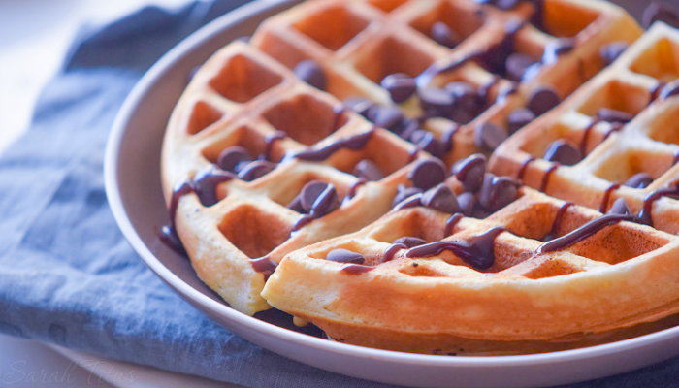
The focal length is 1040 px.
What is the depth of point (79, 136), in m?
0.365
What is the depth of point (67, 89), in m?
0.383
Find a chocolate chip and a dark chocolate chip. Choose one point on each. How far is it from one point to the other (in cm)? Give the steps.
Chocolate chip: pixel (497, 192), depth ≈ 27.4 cm
Dark chocolate chip: pixel (428, 174), depth ≈ 28.2 cm
Offset across the image ≈ 1.8 cm
Depth offset = 28.2 - 27.4 = 0.8 cm
Straight-line distance = sqrt(offset across the image^2 + depth offset^2) = sqrt(1.8^2 + 0.8^2) = 2.0 cm
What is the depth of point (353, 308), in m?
0.243
